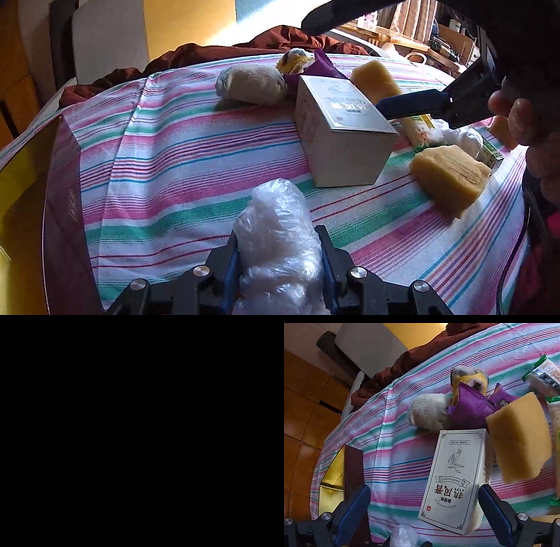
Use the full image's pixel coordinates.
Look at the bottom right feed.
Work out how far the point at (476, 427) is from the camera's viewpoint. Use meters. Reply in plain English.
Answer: Seen from the camera, the point at (476, 427) lies at a depth of 0.158 meters.
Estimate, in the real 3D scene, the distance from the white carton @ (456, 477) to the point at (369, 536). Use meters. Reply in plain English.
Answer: As the crow flies, the white carton @ (456, 477) to the point at (369, 536) is 0.230 meters.
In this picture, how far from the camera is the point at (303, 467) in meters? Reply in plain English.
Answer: The point at (303, 467) has a depth from the camera of 0.828 meters.
